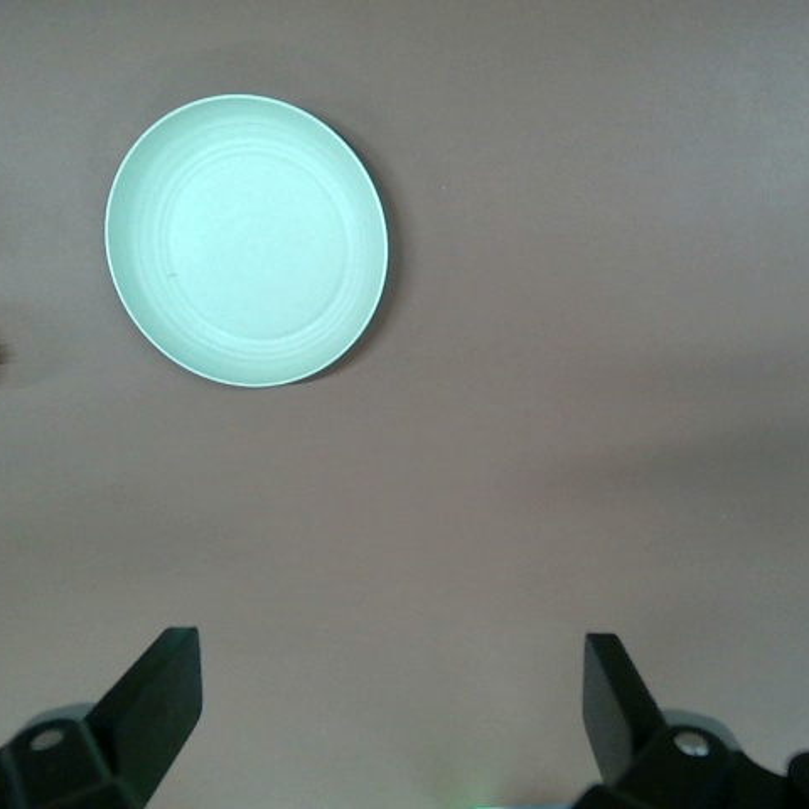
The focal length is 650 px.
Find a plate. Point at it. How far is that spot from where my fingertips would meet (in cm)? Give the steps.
Where the fingertips would meet: pixel (397, 644), depth: about 16.4 cm
Plate: pixel (246, 228), depth: about 53.3 cm
Ahead = object depth - fingertip depth = 53.3 - 16.4 = 36.9 cm
Right of the fingertips: about -14.8 cm
Down from the fingertips: about -20.6 cm
Straight-line distance = sqrt(ahead^2 + right^2 + down^2) = sqrt(36.9^2 + (-14.8)^2 + (-20.6)^2) = 44.8 cm
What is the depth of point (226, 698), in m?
0.643
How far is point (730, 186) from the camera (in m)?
0.523
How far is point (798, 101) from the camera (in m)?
0.508
